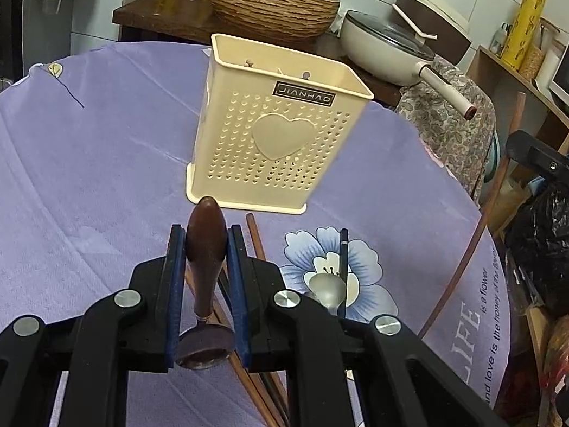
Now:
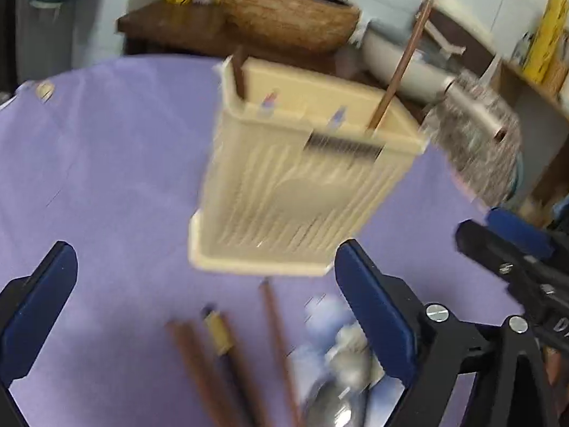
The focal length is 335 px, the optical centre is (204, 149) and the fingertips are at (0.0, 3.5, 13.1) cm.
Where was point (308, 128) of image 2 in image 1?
[276, 75]
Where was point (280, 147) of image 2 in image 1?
[255, 90]
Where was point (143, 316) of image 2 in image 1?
[147, 239]
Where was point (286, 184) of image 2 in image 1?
[261, 121]
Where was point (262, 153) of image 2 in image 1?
[241, 94]
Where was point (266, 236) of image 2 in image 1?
[248, 171]
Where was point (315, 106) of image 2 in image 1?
[286, 69]
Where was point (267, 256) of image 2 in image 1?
[250, 194]
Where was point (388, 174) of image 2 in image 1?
[344, 118]
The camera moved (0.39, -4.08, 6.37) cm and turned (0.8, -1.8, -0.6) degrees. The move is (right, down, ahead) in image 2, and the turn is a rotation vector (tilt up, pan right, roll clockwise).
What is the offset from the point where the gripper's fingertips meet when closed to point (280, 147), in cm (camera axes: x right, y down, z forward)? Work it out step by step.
Match in image 1: (255, 90)
Lens distortion: small
Corrected for the turn = (255, 90) rotated by (-0.8, 1.8, 0.6) degrees = (266, 95)
Disparity in y = 95 − 147 = -52 px
Pixels from centre = 95 − 149 = -54 px
Depth = (focal length × move down − pixels from centre × move ahead) / disparity = (335 × (-4.08) − (-54) × 6.37) / (-52) = (-1366.8 − (-343.98)) / (-52) = -1022.82 / (-52) = 19.7 cm
Right of the camera = (x − centre x) × depth / focal length = (280 − 204) × 19.7 / 335 = 4.5 cm
Down from the camera = (y − centre y) × depth / focal length = (147 − 149) × 19.7 / 335 = -0.1 cm
Offset = (right, down, depth) − fingertips = (4.5, -0.1, 19.7) − (0.0, 3.5, 13.1) = (4.5, -3.6, 6.6) cm
Between the fingers? no
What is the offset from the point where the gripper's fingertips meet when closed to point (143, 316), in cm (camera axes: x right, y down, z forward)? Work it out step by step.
Match in image 1: (147, 239)
Lens distortion: too large to triangulate
Depth ≈ 22.3 cm
Right of the camera ≈ -4.5 cm
Down from the camera ≈ 12.4 cm
Offset = (right, down, depth) − fingertips = (-4.5, 12.4, 22.3) − (0.0, 3.5, 13.1) = (-4.5, 8.9, 9.2) cm
Between the fingers? no
